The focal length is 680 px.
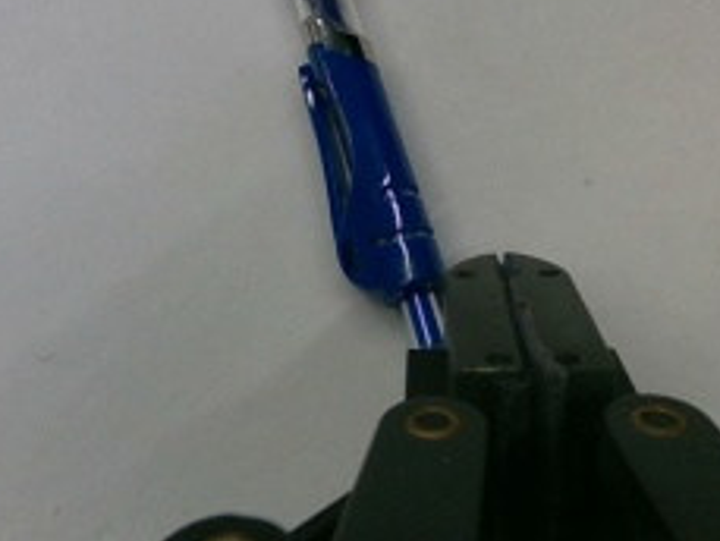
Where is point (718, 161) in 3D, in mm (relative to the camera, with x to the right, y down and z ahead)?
(65, -20, 117)

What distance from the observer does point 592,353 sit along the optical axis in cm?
7.5

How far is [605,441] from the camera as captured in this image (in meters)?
0.067

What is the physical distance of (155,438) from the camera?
0.387 ft

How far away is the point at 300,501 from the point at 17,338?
0.193ft

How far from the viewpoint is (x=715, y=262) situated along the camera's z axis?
0.111 m

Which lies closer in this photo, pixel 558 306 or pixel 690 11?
pixel 558 306

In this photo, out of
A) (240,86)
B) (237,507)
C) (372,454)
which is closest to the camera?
(372,454)

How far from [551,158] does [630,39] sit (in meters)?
0.031

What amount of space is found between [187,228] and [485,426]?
0.079 m

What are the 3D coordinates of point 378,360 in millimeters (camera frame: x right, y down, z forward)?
(4, 15, 116)

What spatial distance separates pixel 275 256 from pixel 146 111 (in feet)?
0.137

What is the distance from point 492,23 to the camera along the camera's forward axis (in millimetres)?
134

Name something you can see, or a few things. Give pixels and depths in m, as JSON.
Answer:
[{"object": "blue pen", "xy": [369, 187], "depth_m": 0.118}]

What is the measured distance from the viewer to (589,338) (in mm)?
78

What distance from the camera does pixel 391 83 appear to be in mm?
133

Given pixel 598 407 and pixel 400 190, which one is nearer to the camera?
pixel 598 407

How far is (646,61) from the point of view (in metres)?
0.126
